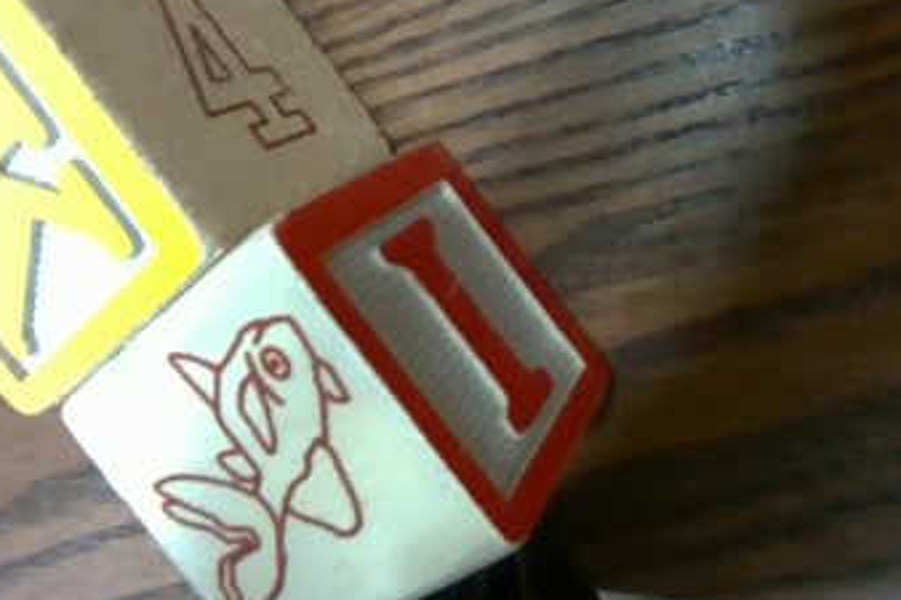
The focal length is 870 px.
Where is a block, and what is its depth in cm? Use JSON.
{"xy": [329, 425], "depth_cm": 6.6}
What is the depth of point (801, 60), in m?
0.075
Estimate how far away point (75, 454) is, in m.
0.123
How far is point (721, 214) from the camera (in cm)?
8.1
